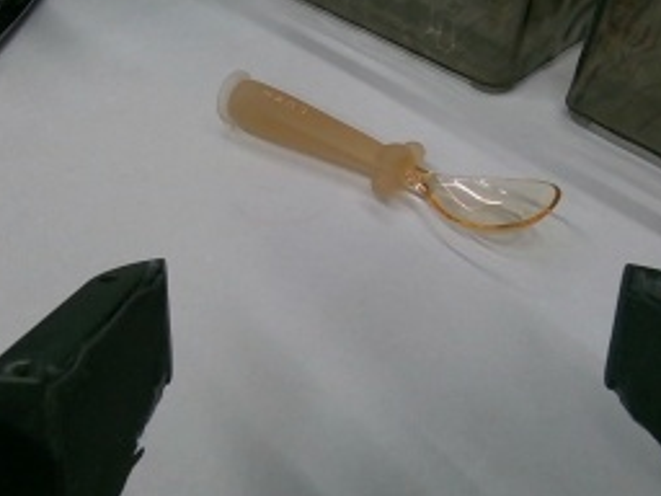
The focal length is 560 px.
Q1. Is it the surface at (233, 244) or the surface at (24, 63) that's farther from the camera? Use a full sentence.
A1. Checking the surface at (233, 244) against the surface at (24, 63), the farther from the camera turns out to be the surface at (24, 63).

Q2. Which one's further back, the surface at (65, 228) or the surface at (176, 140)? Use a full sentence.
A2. Of the surface at (65, 228) and the surface at (176, 140), the more distant from the viewpoint is the surface at (176, 140).

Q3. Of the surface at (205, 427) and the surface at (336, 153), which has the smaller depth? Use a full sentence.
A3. Of the two, the surface at (205, 427) and the surface at (336, 153), the one nearest the camera is the surface at (205, 427).

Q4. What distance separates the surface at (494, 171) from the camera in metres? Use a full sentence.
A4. Relative to the camera, the surface at (494, 171) sits at a depth of 0.199m.

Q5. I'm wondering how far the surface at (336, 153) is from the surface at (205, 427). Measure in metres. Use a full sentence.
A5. The real-world distance between the surface at (205, 427) and the surface at (336, 153) is approximately 0.102m.

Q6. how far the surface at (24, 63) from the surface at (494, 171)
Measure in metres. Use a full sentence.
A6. The Euclidean distance from the surface at (24, 63) to the surface at (494, 171) measures 0.221m.

